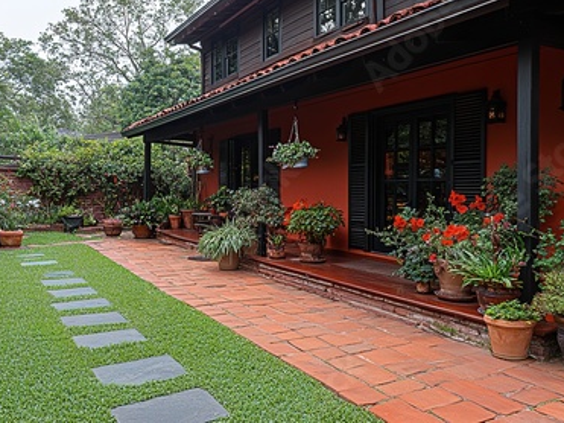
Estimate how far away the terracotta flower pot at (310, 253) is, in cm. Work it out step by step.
Edge pixels: (299, 253), (323, 253)
Actual size ≈ 29.2 cm
Size in pixels = 323 − 299 = 24 px
Focal length ≈ 440 px
Distance from the camera = focal length × actual size / size in pixels = 440 × 29.2 / 24 = 535.3 cm
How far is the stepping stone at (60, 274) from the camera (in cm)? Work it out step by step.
Edge pixels: (43, 275), (74, 274)
Actual size ≈ 37.3 cm
Size in pixels = √((74 − 43)² + (275 − 274)²) = 31 px
Distance from the camera = focal length × actual size / size in pixels = 440 × 37.3 / 31 = 529.4 cm
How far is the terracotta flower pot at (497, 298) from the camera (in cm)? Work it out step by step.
Edge pixels: (475, 292), (519, 295)
Actual size ≈ 30.0 cm
Size in pixels = √((519 − 475)² + (295 − 292)²) = 44 px
Distance from the camera = focal length × actual size / size in pixels = 440 × 30.0 / 44 = 300.0 cm
